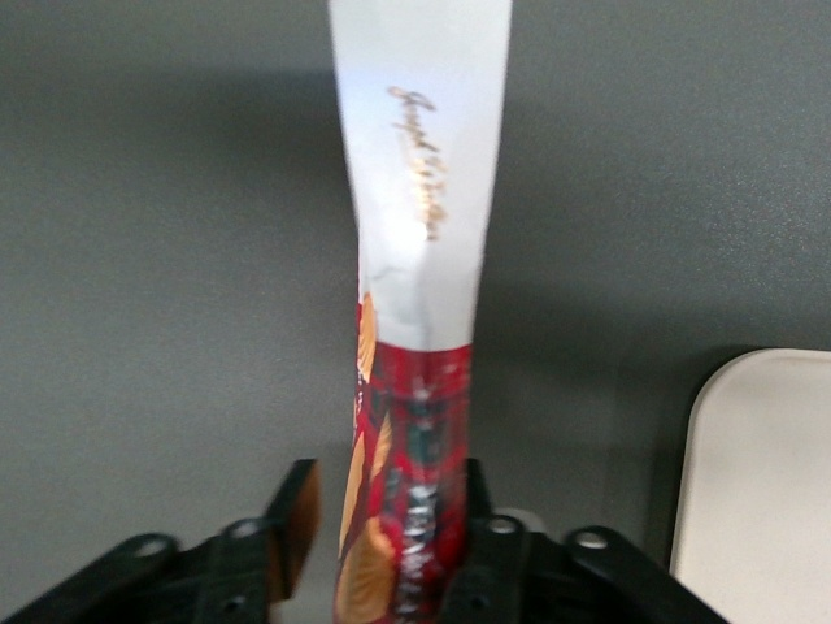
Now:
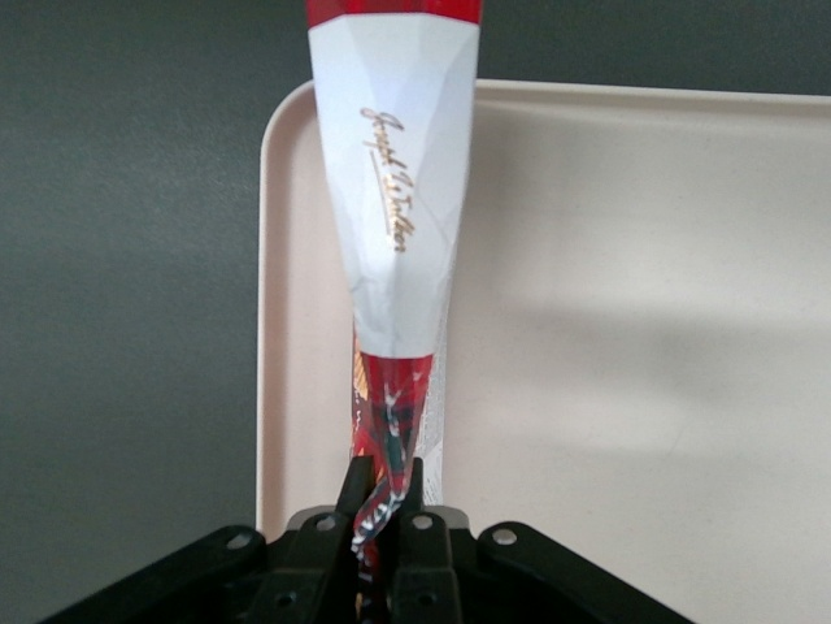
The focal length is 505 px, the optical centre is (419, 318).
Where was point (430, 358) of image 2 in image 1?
moved
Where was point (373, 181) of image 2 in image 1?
moved
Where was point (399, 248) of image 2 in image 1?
moved
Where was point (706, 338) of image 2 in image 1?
out of view
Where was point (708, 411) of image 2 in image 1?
out of view
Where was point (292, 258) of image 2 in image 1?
[696, 502]
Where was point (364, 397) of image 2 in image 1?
moved
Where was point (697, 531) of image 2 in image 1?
out of view
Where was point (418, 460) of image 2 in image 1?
on the gripper
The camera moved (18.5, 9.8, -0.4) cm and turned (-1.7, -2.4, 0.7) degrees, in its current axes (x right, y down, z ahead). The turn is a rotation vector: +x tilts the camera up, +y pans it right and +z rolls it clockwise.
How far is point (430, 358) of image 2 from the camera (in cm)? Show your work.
Same point in image 1: it moved, so can't triangulate
Depth by eye ≈ 11.3 cm
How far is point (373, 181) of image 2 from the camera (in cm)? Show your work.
Same point in image 1: it moved, so can't triangulate
Depth by eye ≈ 10.3 cm
